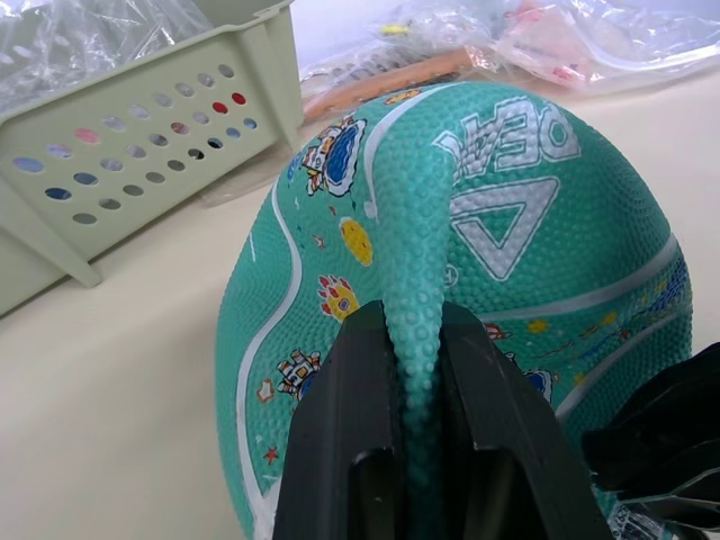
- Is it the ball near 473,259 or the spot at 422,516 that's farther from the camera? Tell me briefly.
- The ball near 473,259 is further away.
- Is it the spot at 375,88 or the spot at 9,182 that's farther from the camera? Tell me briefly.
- The spot at 375,88 is further away.
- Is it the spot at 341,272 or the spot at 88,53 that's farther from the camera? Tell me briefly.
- The spot at 88,53 is further away.
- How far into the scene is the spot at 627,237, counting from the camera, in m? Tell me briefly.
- Looks like 0.12 m.
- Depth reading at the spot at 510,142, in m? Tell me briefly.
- About 0.10 m from the camera.
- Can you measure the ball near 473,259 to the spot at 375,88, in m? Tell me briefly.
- Best guess: 0.42 m.
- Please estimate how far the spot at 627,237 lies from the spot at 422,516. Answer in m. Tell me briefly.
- They're about 0.10 m apart.
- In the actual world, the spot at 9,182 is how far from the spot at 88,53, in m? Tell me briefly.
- 0.18 m or so.
